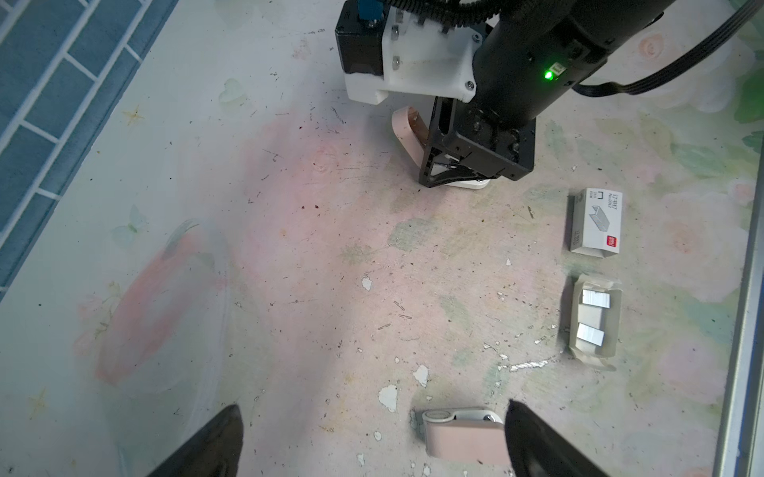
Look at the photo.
Q1. How far are the pincers' tips from the staples?
[1] 9.2 inches [2] 16.1 inches [3] 28.2 inches
A1. [1]

Q2. What's the approach-axis offset to the open white cardboard tray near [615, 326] from the fingertips?
[1] 2.9 inches [2] 4.5 inches
A2. [2]

Q3. does the tool need to go right to center on the open white cardboard tray
[1] Yes [2] No
A3. [1]

